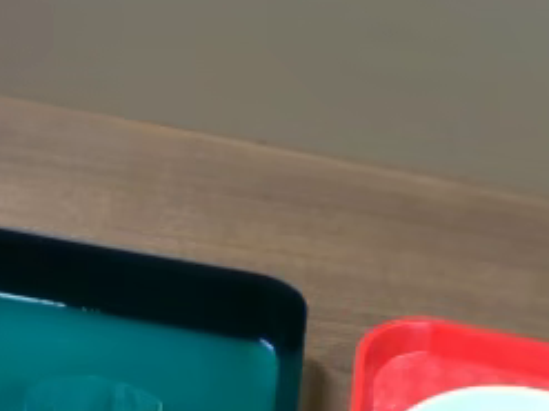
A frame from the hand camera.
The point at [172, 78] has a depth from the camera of 24 in.
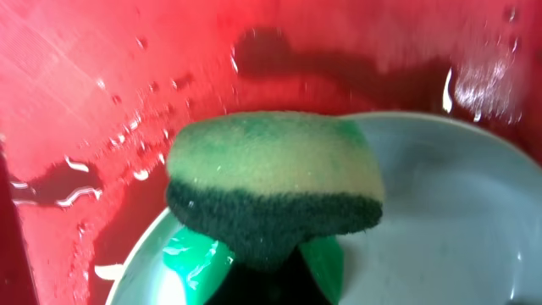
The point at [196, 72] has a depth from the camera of 4 in.
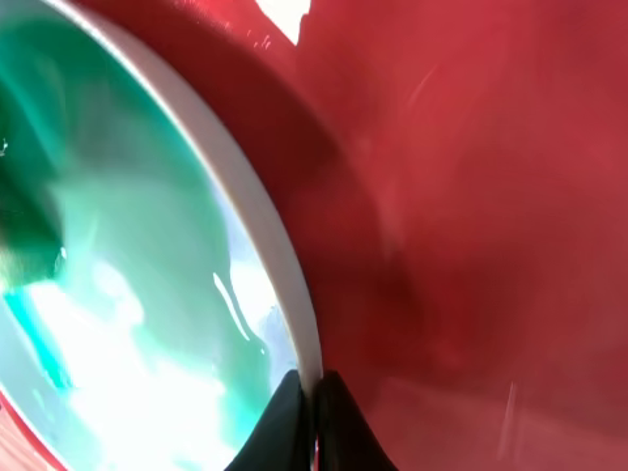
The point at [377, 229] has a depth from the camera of 3 in.
